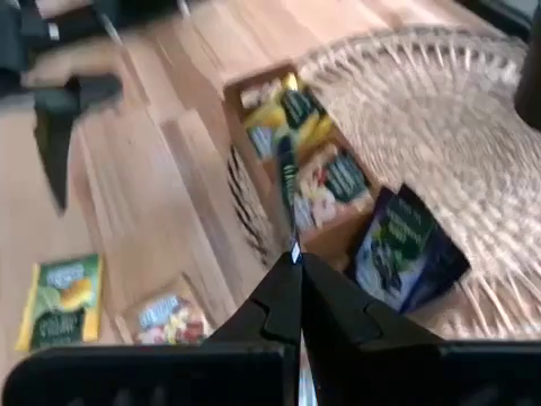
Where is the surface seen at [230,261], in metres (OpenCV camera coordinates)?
(-0.033, 0.049, 0.305)

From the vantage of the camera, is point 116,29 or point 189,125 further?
point 116,29

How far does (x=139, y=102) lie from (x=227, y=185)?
175 mm

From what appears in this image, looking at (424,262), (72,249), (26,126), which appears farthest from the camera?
(26,126)

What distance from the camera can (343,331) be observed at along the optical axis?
65 millimetres

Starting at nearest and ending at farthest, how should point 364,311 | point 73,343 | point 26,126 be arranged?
point 364,311 → point 73,343 → point 26,126

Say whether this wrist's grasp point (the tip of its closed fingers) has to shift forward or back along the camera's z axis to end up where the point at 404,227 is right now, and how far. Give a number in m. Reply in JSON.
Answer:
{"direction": "forward", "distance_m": 0.110}

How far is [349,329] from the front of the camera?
0.063m

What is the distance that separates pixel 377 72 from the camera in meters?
0.403

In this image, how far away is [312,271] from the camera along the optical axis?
0.091m

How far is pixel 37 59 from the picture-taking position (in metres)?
0.508

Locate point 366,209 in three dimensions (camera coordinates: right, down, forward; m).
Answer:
(0.068, 0.004, 0.258)

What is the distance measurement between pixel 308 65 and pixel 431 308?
1.016 ft

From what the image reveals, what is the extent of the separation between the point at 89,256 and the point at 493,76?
43.7 centimetres

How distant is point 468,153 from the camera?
13.04 inches

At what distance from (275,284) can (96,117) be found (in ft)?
1.366

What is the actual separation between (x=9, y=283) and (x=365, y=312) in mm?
353

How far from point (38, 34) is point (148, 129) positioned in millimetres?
201

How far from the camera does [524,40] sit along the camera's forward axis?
0.400m

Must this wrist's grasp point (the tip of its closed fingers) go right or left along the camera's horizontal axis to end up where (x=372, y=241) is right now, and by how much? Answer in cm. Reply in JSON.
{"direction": "right", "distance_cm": 5.5}

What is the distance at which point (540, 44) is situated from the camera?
28.6 cm

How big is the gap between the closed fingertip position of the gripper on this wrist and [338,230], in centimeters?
15.2

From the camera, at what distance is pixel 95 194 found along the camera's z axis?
1.183ft

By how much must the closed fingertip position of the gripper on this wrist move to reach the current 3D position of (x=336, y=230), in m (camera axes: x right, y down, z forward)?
(0.036, 0.001, 0.147)

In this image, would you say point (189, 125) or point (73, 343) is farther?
point (189, 125)

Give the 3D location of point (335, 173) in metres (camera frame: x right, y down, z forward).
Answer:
(0.050, -0.023, 0.284)

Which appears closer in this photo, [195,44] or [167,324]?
[167,324]
